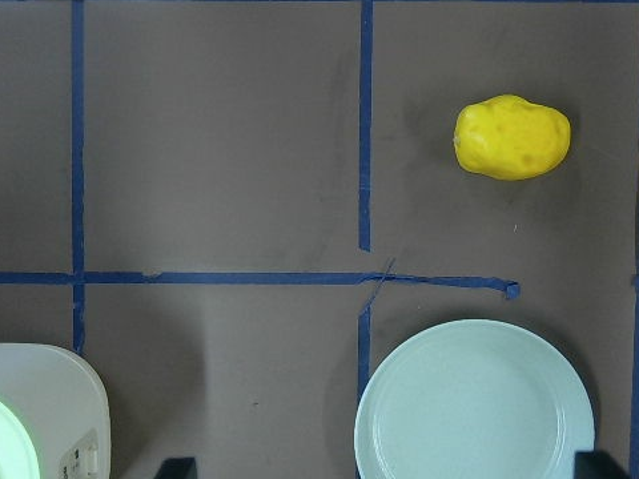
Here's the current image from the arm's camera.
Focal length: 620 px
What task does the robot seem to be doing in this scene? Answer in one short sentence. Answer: It seems to be a pick-and-place task, perhaps moving the yellow object onto the plate.
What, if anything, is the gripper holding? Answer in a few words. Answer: Nothing
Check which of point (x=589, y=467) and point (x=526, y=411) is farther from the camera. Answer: Point (x=526, y=411)
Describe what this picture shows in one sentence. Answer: A lumpy yellow object, a pale round plate and part of a white device with a glowing green area sit on a grey-brown surface marked with blue tape lines.
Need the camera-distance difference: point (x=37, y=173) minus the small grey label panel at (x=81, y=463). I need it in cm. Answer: 7.6 cm
